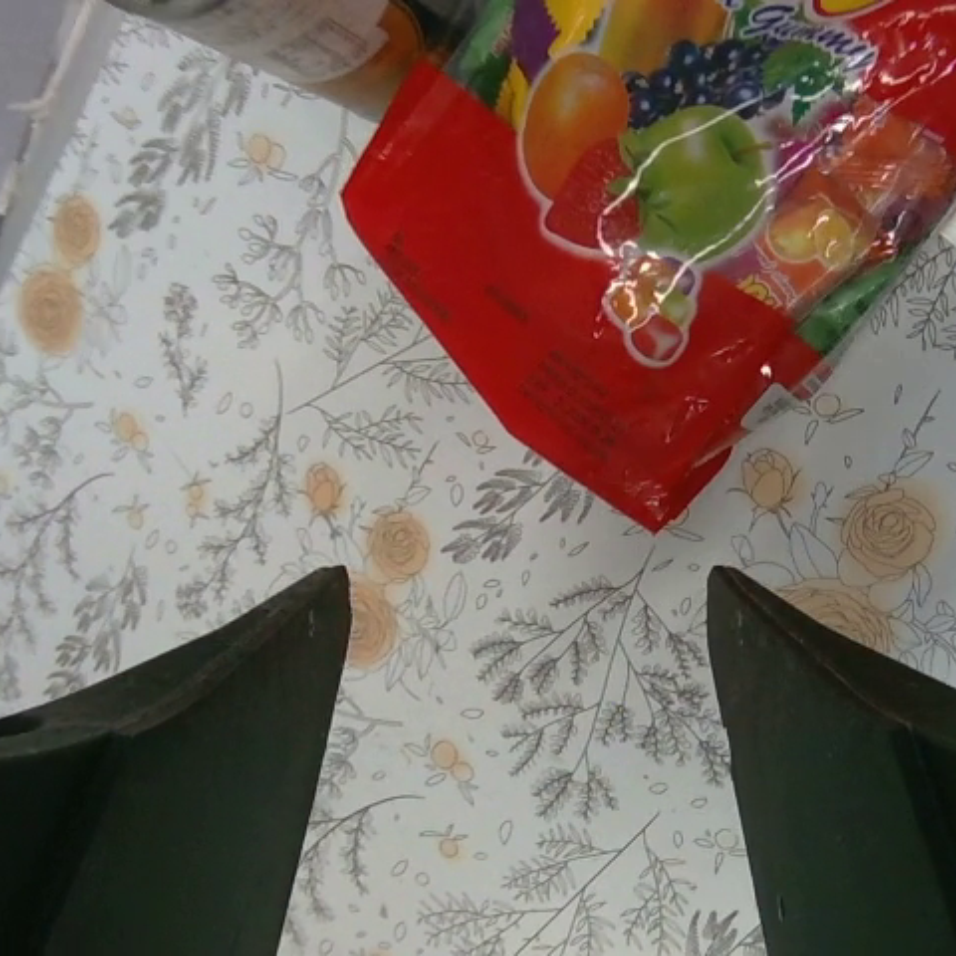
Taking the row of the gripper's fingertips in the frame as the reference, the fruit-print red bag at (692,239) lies above it.
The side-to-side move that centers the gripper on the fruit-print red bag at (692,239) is 39 mm to the right.
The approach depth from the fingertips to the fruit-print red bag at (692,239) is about 85 mm.
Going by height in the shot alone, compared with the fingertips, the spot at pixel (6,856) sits lower.
